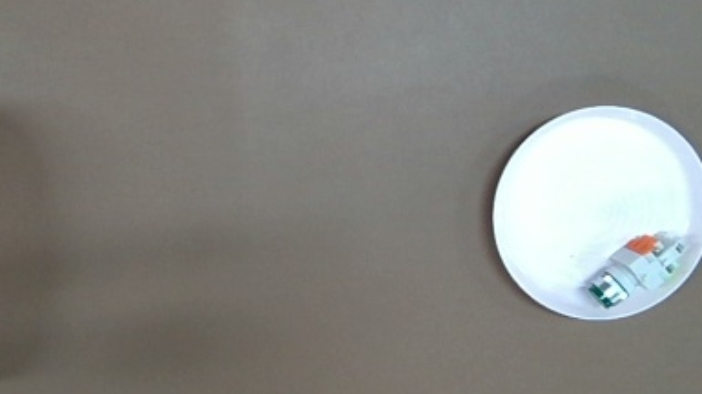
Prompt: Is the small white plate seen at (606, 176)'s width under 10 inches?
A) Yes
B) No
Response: A

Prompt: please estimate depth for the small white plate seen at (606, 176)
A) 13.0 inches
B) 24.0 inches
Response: B

